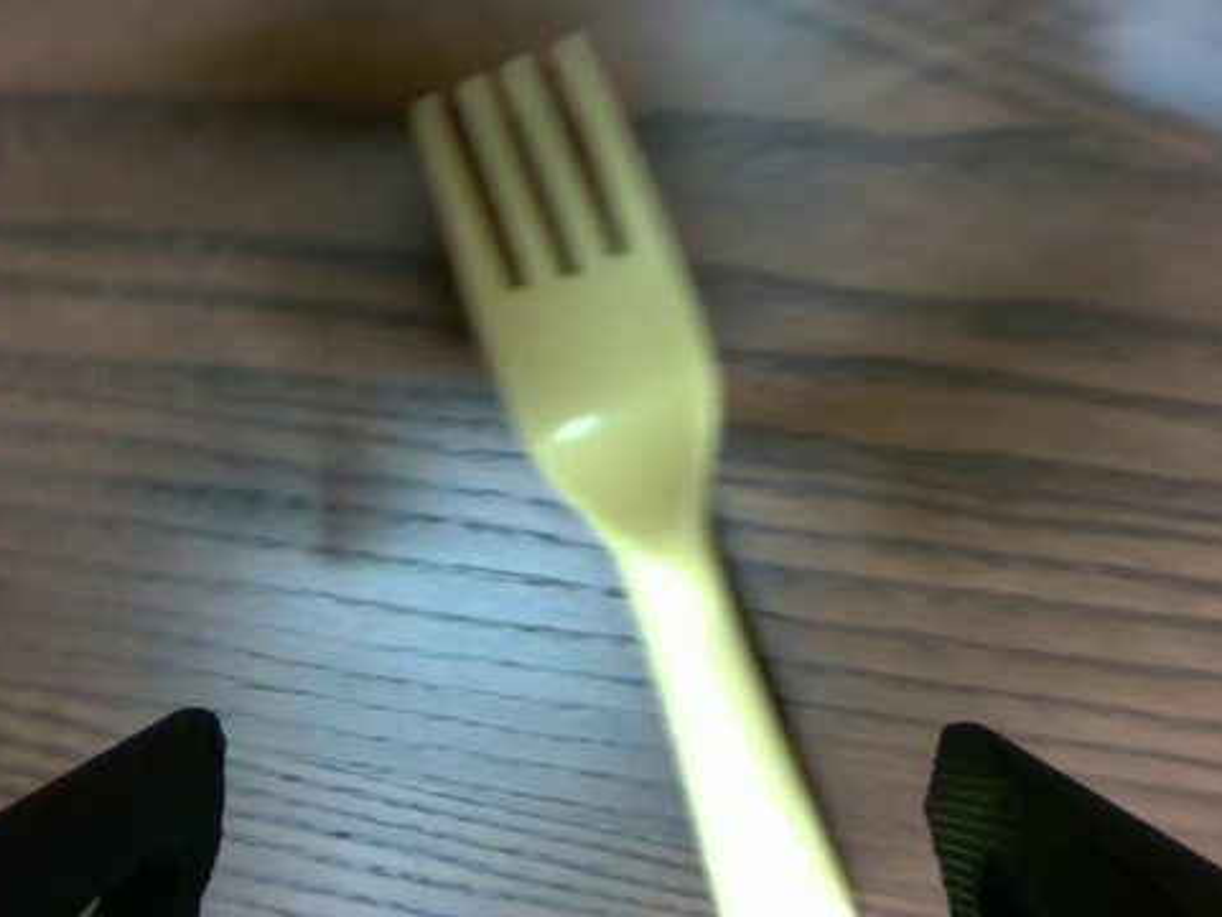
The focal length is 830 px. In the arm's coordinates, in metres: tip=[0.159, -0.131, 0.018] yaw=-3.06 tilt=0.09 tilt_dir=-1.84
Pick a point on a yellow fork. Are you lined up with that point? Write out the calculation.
Yellow fork: at (571, 271)
Spot straight below the gripper: (570, 618)
Offset right in the image ≈ 0.000 m
Offset up in the image ≈ 0.051 m
Image right, in the arm's axes = (cos(yaw), sin(yaw)) = (cos(-3.06), sin(-3.06)) = (-0.997, -0.082)
Image up, in the arm's axes = (-sin(yaw), cos(yaw)) = (0.082, -0.997)
Move = offset right * image right + offset up * image up = 0.000 * (-0.997, -0.082) + 0.051 * (0.082, -0.997) = (0.004, -0.051) m
Target = tip + move = (0.159, -0.131) + (0.004, -0.051) = (0.163, -0.182) m
Length of the move = sqrt(0.004^2 + (-0.051)^2) = 0.051 m
Lined up (within 0.02 m)? 0.051 >= 0.02, so no
